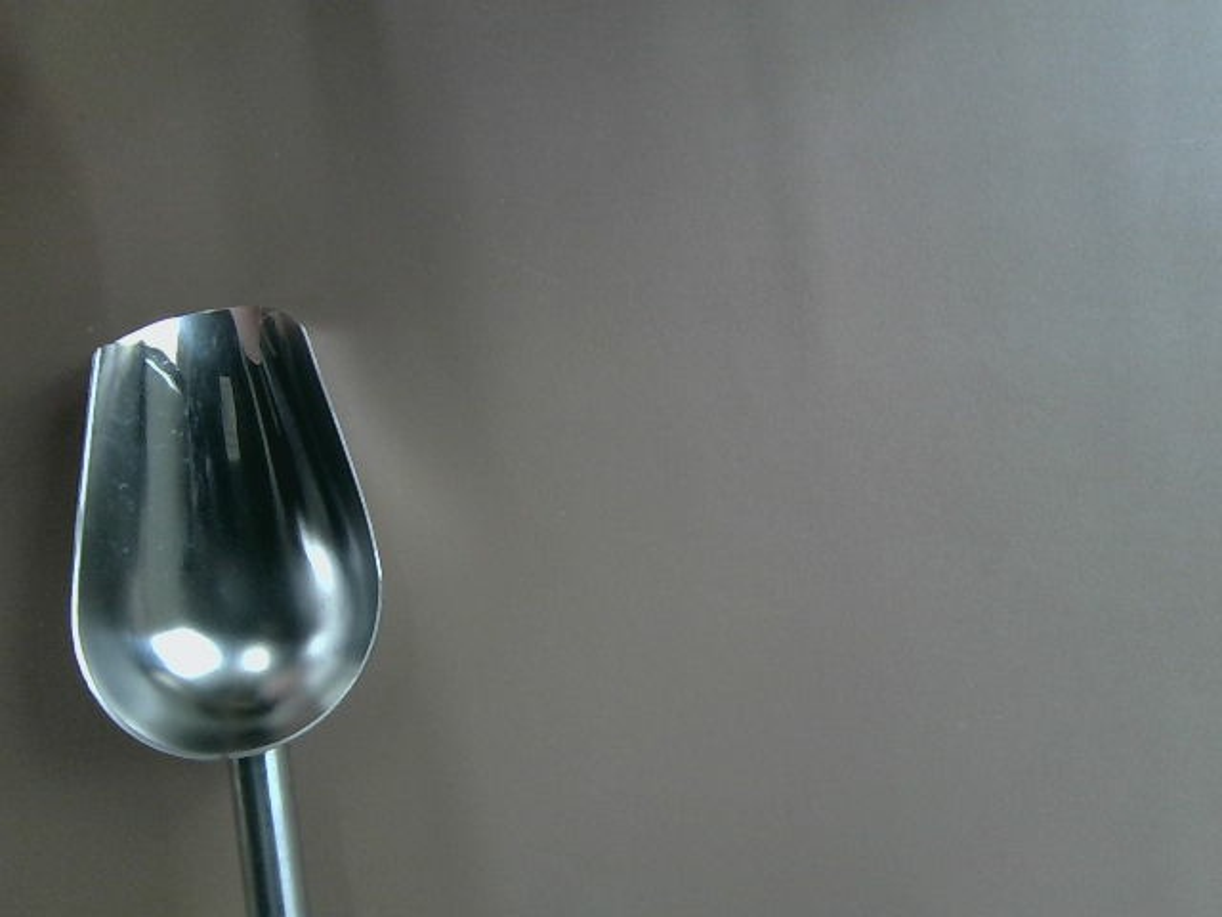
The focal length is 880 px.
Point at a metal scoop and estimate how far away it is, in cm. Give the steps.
Position in the image: (226, 583)
Endpoints: (73, 613), (377, 613)
Apparent size = 377 − 73 = 304 px
True size ≈ 9.4 cm
Distance = focal length × true size / apparent size = 880 × 9.4 / 304 = 27.2 cm
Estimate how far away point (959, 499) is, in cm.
32.9
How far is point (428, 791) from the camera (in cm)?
32.5
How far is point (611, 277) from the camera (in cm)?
31.6
